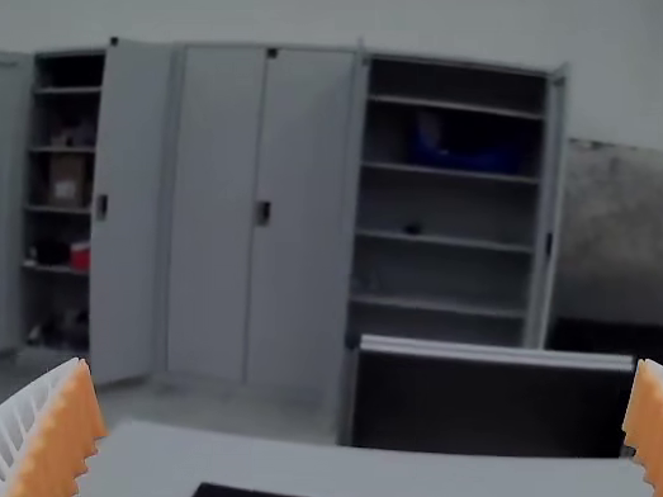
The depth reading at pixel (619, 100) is 3.8 m.
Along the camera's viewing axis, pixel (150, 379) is 3.8 m out.
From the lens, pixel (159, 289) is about 3.7 m away.
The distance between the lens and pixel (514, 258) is 3.9 m.
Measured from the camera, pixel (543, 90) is 3.6 m away.
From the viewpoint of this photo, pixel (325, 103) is 3.5 m away.
